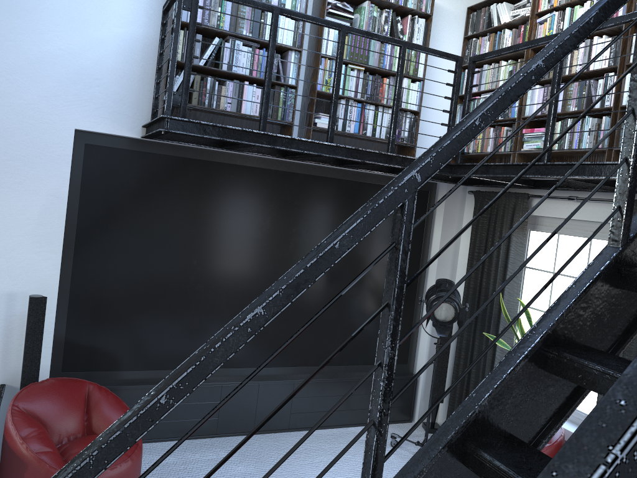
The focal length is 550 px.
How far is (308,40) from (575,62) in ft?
7.02

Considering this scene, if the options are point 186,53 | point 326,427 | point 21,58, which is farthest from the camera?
point 326,427

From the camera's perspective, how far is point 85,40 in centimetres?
401

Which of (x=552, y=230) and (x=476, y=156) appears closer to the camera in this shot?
(x=552, y=230)

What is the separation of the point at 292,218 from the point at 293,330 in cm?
102

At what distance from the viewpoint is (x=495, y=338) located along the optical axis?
1.05m

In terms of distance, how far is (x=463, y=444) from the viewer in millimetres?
1032

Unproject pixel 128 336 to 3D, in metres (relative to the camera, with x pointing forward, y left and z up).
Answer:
(4.41, 1.52, -0.96)

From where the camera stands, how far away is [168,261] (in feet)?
14.8

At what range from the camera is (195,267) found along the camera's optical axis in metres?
4.60

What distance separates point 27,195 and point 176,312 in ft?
4.75

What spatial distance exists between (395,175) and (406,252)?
167 inches

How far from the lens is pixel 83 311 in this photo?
14.0 feet

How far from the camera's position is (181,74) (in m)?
4.06

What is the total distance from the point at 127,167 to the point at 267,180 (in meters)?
1.16

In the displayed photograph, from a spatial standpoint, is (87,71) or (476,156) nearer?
(87,71)

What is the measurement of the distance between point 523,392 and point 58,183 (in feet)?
12.3

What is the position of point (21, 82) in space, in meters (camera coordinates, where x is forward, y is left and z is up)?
(3.86, 2.08, 0.94)

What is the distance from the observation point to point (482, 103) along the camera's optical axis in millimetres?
1006

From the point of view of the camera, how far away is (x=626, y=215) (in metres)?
1.16

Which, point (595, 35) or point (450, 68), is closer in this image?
point (595, 35)

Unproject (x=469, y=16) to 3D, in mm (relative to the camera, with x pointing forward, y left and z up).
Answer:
(5385, -1480, 1957)

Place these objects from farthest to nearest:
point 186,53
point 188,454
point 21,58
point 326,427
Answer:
point 326,427 → point 188,454 → point 21,58 → point 186,53
